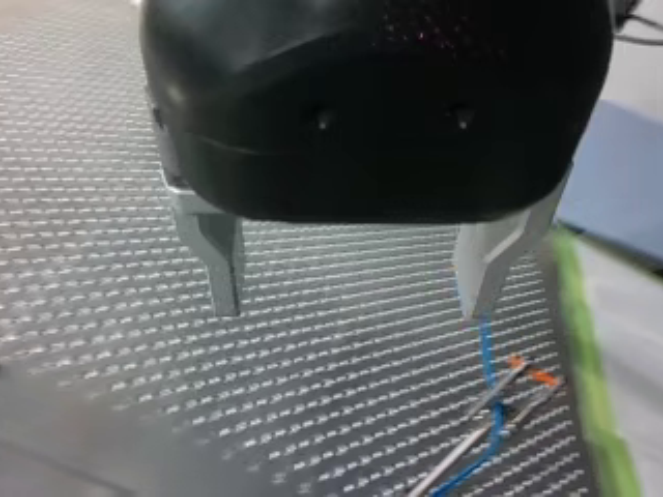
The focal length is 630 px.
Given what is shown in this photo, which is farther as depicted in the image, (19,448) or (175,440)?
(175,440)

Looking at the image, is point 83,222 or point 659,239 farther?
point 659,239

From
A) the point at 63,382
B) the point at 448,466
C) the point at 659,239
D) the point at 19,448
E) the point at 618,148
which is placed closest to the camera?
the point at 19,448

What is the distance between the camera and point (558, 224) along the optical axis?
1.022 m

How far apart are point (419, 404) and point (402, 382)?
0.026 metres

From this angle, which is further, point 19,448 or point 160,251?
point 160,251

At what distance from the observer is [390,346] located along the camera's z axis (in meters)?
0.598

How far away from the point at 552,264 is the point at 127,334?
630mm

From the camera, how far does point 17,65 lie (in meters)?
0.673

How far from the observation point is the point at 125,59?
791mm

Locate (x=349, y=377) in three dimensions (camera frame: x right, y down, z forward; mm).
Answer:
(15, 112, 542)

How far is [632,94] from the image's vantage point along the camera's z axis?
4.968 ft

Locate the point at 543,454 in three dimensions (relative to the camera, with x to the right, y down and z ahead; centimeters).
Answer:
(19.3, 18.8, 57.8)

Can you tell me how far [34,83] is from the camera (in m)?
0.660

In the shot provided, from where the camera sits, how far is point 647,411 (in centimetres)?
72.2

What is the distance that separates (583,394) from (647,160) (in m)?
0.768

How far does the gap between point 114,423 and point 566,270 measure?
2.255 feet

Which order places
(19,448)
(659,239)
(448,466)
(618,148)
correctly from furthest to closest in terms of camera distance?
(618,148)
(659,239)
(448,466)
(19,448)

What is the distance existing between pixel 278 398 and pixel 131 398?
0.378 ft

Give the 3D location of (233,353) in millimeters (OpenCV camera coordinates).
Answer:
(-79, 84, 503)

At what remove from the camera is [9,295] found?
448 millimetres

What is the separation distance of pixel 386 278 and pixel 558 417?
0.220 meters

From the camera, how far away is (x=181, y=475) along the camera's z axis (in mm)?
403
